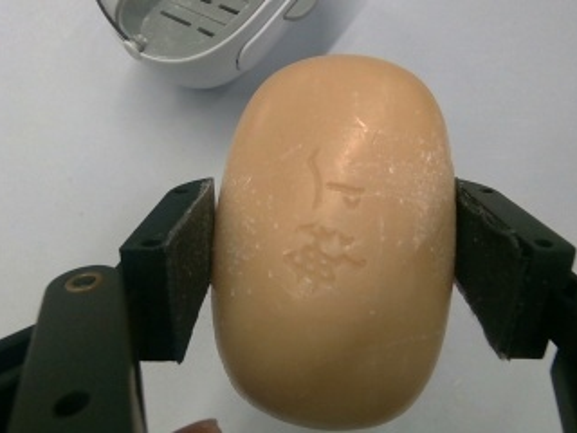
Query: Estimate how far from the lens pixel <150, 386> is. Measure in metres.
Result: Depth: 0.194 metres.
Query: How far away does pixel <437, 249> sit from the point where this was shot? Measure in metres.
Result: The camera is 0.083 metres from pixel <437, 249>.
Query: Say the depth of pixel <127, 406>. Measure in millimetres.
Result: About 48 millimetres.
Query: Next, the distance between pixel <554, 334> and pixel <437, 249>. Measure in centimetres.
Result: 2.7 centimetres or so.
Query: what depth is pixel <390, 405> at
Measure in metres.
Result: Somewhere near 0.081 metres.
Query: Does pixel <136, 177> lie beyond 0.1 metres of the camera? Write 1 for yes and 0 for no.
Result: 1
